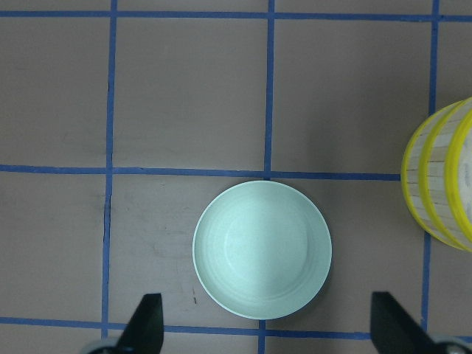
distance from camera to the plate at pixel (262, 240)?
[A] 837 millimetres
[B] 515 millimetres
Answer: B
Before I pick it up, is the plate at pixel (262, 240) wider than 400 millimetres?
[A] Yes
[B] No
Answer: B
